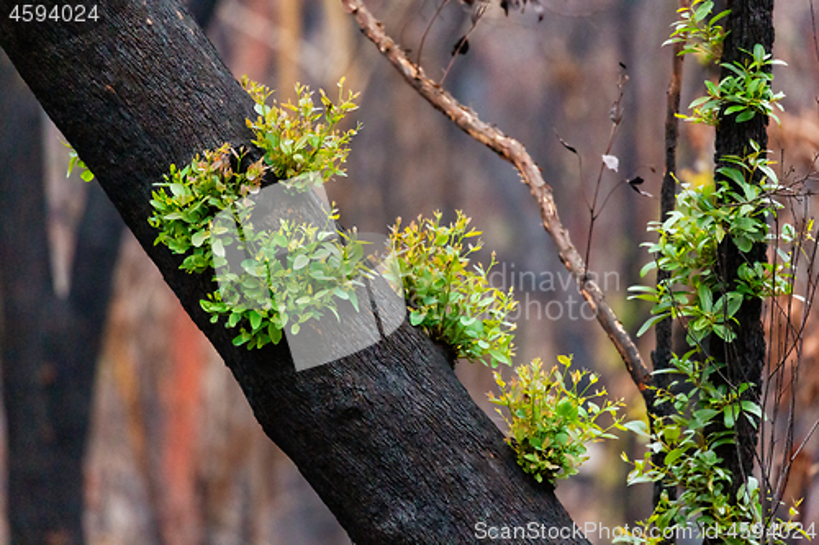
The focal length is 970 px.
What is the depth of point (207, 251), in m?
1.098
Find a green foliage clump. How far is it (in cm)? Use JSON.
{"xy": [280, 251], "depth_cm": 108.9}
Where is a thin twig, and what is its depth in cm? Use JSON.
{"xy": [603, 164], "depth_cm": 146.3}
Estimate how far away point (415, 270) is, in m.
1.249
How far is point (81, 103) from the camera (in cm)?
111.7
